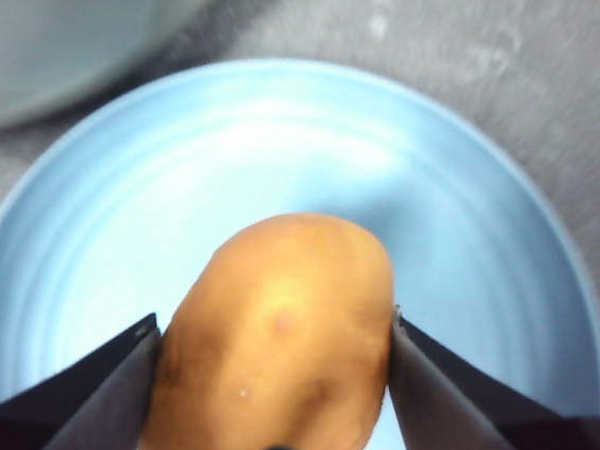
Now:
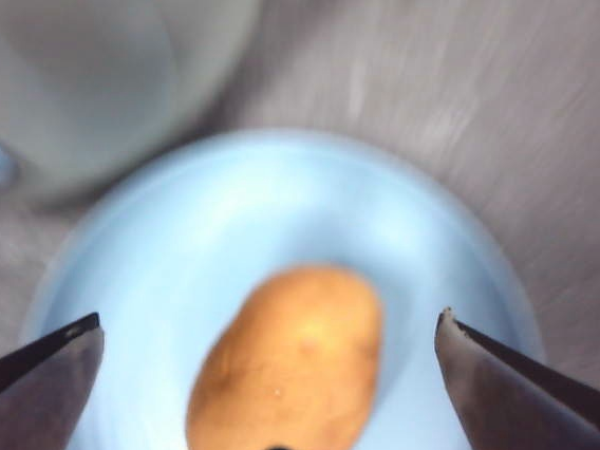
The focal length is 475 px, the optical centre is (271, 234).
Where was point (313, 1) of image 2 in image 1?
out of view
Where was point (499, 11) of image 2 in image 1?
out of view
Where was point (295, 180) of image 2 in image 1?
[302, 117]
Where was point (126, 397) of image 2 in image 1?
on the gripper
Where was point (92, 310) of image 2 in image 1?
[46, 269]
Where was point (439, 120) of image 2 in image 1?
[482, 51]
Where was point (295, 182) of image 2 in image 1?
[302, 119]
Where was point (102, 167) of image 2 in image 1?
[55, 87]
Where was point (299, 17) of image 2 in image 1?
out of view
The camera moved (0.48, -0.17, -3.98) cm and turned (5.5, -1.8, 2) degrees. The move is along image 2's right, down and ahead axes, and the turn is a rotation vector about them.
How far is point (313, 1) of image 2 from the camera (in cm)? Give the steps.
Match in image 1: out of view, so can't triangulate
Depth ~ 25.2 cm
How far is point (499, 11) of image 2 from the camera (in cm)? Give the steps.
Match in image 1: out of view, so can't triangulate
Depth ~ 24.1 cm
